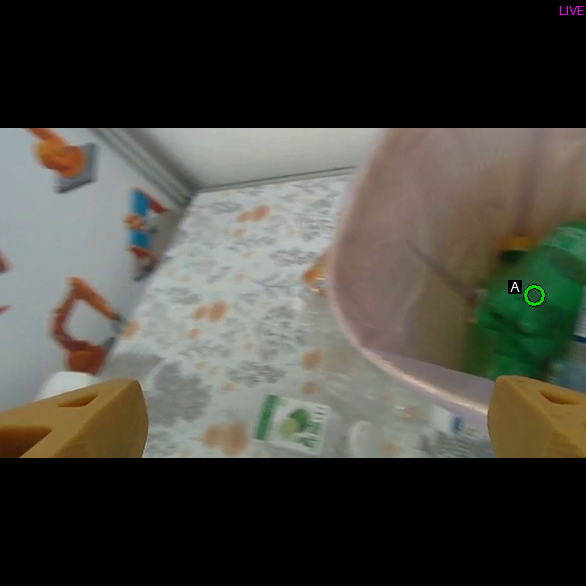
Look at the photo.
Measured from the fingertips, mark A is 26.1 centimetres away.
